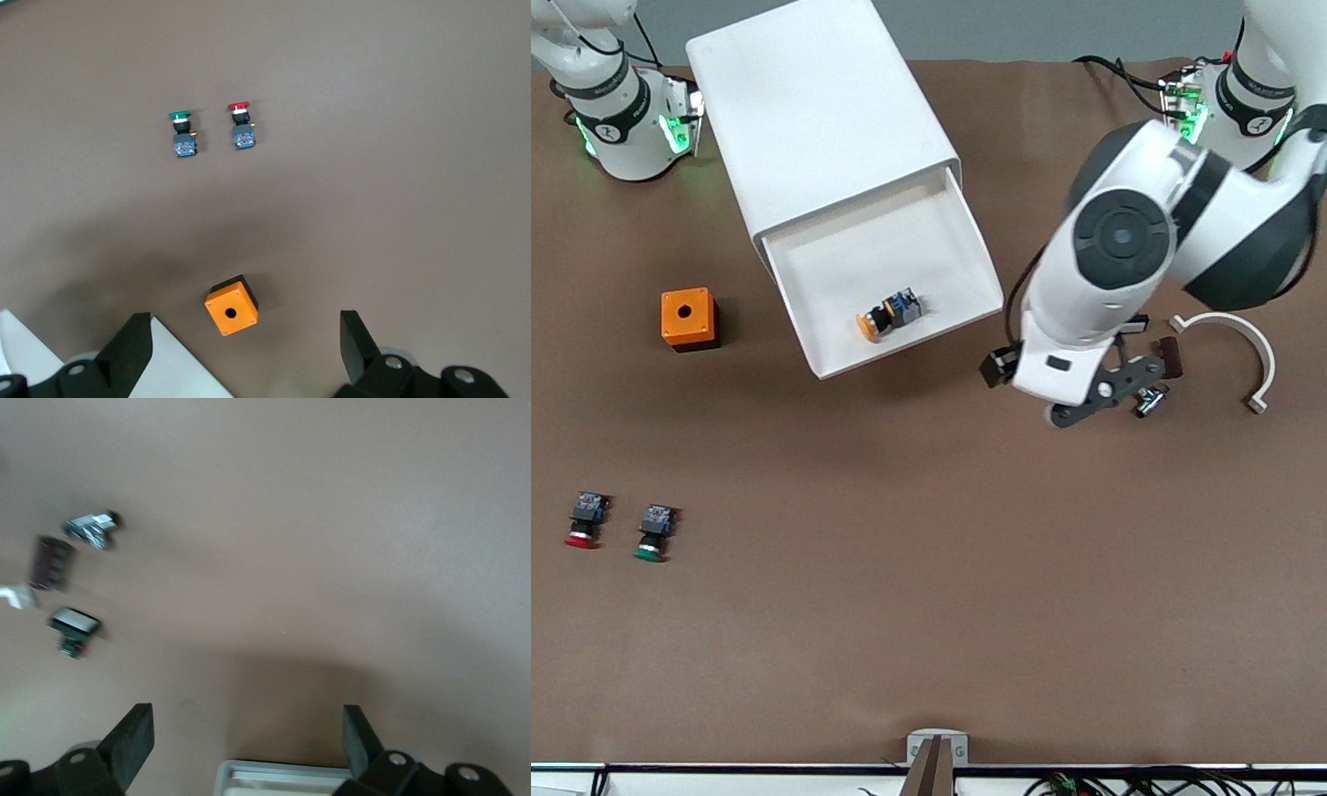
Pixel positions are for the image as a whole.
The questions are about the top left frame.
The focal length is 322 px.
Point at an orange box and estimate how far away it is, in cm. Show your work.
Location: (231, 305)
Edge pixels: (222, 287), (243, 328)
Apparent span = sqrt((243 - 222)^2 + (328 - 287)^2) = 46 px
Actual span ≈ 8.7 cm
Distance from the camera = focal length * actual span / apparent span = 322 * 8.7 / 46 = 60.9 cm
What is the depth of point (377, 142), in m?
0.578
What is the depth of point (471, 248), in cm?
61.5
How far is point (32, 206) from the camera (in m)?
0.632
